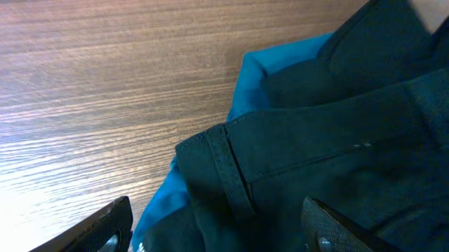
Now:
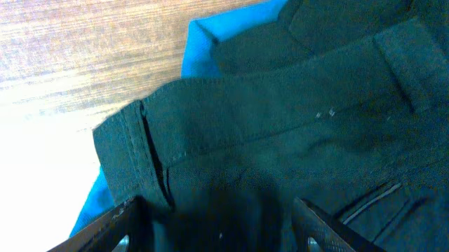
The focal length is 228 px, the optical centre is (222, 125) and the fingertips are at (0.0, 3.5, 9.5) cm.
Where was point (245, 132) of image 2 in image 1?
[303, 157]
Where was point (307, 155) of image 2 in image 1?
[349, 178]
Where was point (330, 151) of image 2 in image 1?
[366, 177]
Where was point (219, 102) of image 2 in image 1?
[284, 131]
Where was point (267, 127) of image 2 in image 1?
[318, 153]
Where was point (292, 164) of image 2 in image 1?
[338, 185]
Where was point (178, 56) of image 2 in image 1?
[229, 80]
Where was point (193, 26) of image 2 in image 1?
[247, 58]
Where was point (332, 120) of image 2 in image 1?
[368, 151]
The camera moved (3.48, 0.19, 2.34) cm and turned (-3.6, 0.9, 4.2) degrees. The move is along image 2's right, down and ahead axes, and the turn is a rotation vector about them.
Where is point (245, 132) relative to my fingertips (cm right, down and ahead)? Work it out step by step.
Same point in image 1: (303, 157)
Lens distortion: small
With the camera's turn undone = (303, 157) rotated by (3.6, -0.9, -4.2) degrees = (300, 137)
Parallax in x = 300 - 245 = 55 px
Pixels from centre = 300 - 222 = 78 px
Depth = (focal length · move right - pixels from centre · move ahead) / parallax = (228 · 3.48 - 78 · 2.34) / 55 = (793.44 - 182.52) / 55 = 610.92 / 55 = 11.1 cm
Right of the camera = (x - centre x) · depth / focal length = (245 - 222) · 11.1 / 228 = 1.1 cm
Down from the camera = (y - centre y) · depth / focal length = (132 - 125) · 11.1 / 228 = 0.3 cm
Offset = (right, down, depth) - fingertips = (1.1, 0.3, 11.1) - (0.0, 3.5, 9.5) = (1.1, -3.2, 1.6) cm
Between the fingers? no
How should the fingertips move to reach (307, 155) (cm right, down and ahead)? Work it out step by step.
Same point in image 1: (349, 178)
Lens distortion: small
With the camera's turn undone = (349, 178) rotated by (3.6, -0.9, -4.2) degrees = (346, 154)
Parallax in x = 346 - 307 = 39 px
Pixels from centre = 346 - 222 = 124 px
Depth = (focal length · move right - pixels from centre · move ahead) / parallax = (228 · 3.48 - 124 · 2.34) / 39 = (793.44 - 290.16) / 39 = 503.28 / 39 = 12.9 cm
Right of the camera = (x - centre x) · depth / focal length = (307 - 222) · 12.9 / 228 = 4.8 cm
Down from the camera = (y - centre y) · depth / focal length = (155 - 125) · 12.9 / 228 = 1.7 cm
Offset = (right, down, depth) - fingertips = (4.8, 1.7, 12.9) - (0.0, 3.5, 9.5) = (4.8, -1.8, 3.4) cm
Between the fingers? no
